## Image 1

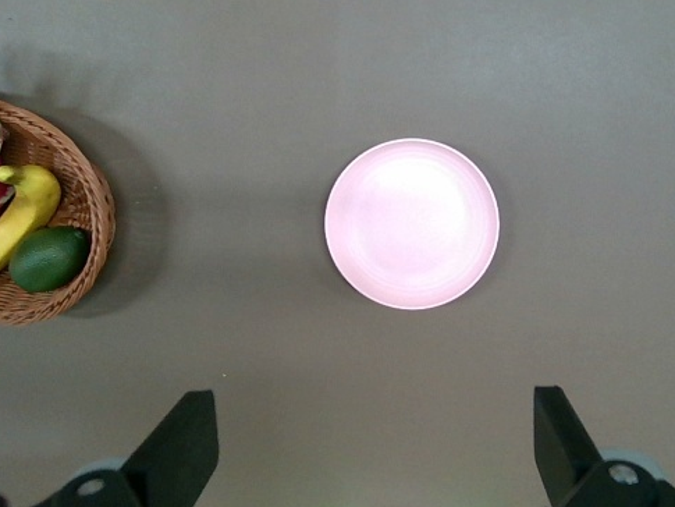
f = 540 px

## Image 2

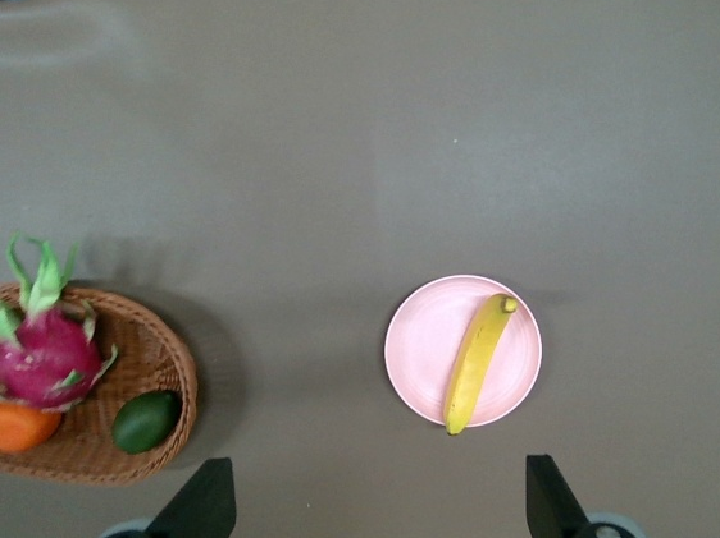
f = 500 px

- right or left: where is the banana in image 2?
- Right
